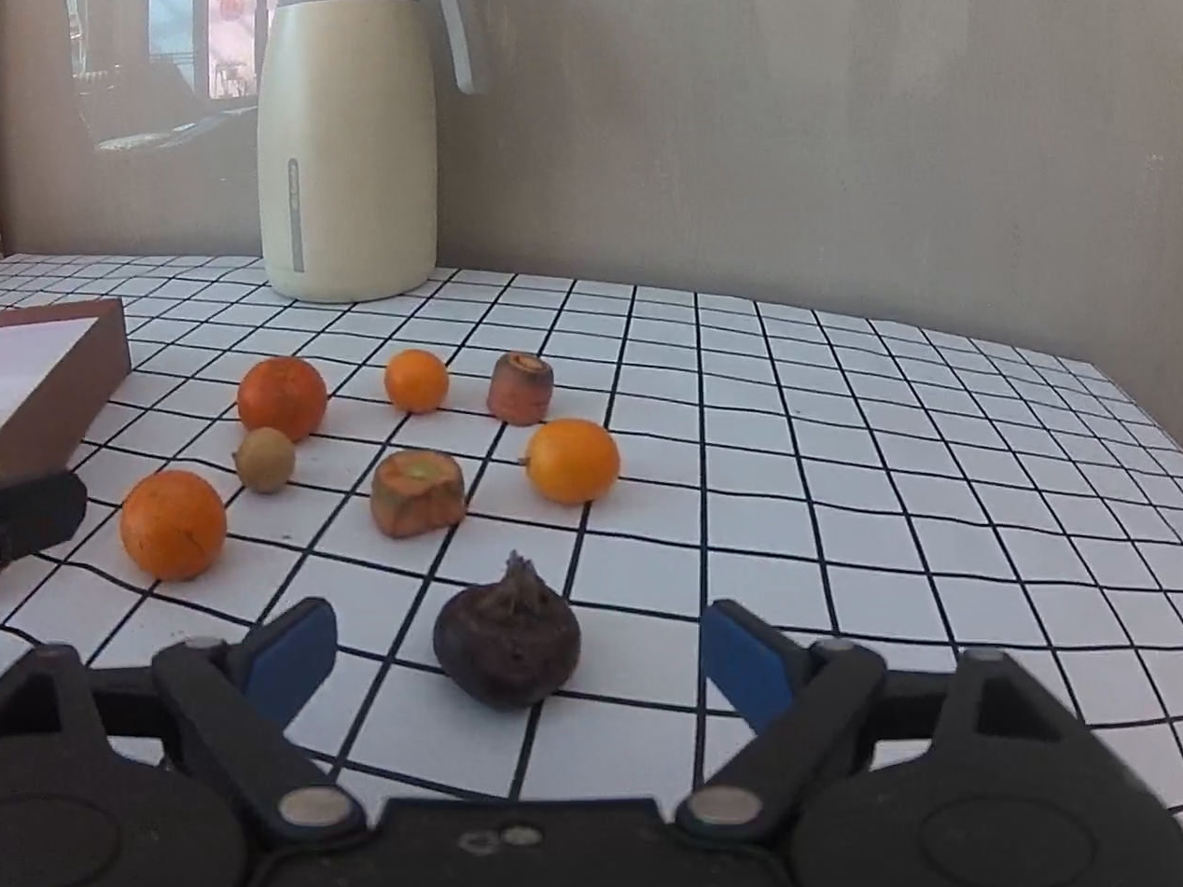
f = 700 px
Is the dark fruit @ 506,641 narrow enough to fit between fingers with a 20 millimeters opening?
No.
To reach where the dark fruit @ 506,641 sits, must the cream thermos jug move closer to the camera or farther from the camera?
closer
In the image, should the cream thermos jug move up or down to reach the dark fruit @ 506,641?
down
